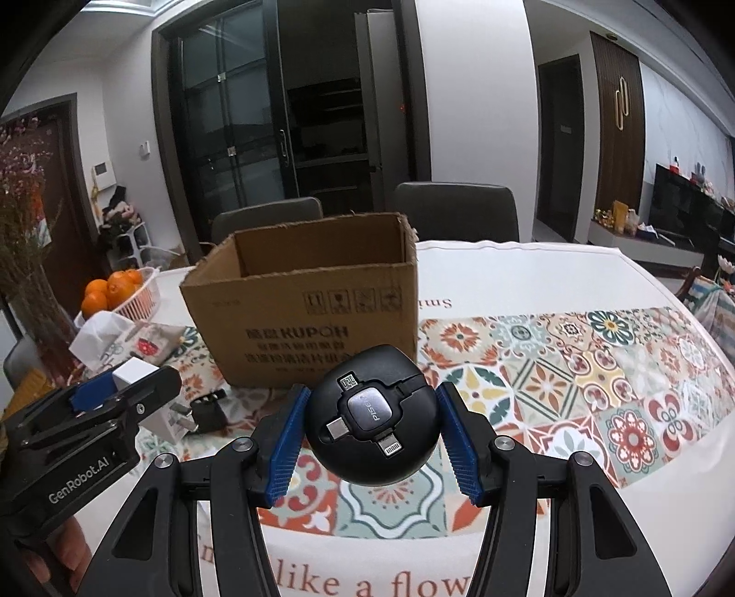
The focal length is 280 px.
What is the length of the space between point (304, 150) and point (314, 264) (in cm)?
331.6

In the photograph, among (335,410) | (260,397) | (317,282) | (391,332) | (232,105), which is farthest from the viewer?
(232,105)

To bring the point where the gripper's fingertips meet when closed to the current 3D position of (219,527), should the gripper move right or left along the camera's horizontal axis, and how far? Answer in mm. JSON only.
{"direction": "left", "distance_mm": 34}

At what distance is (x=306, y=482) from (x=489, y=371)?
23.3cm

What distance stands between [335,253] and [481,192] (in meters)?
0.585

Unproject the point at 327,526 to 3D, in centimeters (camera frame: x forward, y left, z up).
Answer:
(18.6, 3.7, -17.3)

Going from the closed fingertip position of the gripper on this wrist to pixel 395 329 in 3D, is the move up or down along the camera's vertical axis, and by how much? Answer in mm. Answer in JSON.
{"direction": "up", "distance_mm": 25}

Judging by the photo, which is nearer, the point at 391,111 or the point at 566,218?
the point at 391,111

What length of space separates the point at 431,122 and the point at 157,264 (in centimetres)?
180.3

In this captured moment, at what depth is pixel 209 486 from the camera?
0.059m

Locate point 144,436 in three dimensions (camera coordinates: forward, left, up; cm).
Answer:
(25.2, 29.2, -15.4)

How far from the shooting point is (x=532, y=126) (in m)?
1.031

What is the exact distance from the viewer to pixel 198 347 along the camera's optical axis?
0.392 meters

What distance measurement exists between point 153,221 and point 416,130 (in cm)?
172.9

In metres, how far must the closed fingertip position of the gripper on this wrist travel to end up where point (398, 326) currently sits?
0.122

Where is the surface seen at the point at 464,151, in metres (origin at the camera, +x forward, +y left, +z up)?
(1.169, -0.455, 0.808)

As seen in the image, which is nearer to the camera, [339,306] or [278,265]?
[339,306]

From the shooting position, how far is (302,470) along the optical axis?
23.2cm

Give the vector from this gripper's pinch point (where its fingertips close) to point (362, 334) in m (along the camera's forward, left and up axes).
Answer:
(0.124, 0.009, 0.020)

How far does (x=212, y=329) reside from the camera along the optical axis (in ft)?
0.842

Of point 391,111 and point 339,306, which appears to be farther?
point 391,111

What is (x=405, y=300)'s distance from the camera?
230 millimetres

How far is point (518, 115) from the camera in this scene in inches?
39.68

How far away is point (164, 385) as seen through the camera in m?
0.121

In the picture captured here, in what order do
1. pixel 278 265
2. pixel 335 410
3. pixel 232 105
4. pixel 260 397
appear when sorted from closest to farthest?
pixel 335 410 → pixel 260 397 → pixel 278 265 → pixel 232 105

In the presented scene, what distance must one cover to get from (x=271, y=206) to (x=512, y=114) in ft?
4.065

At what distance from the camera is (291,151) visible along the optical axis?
4.289 feet
